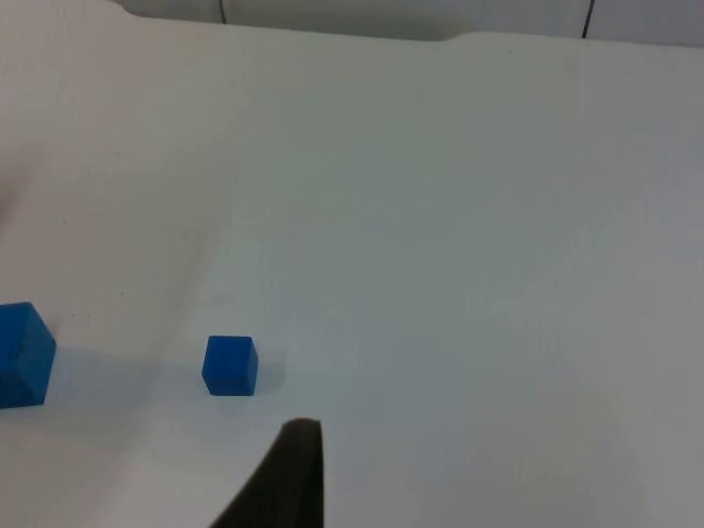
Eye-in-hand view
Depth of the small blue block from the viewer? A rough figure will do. 359 mm.
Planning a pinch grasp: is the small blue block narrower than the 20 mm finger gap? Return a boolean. False
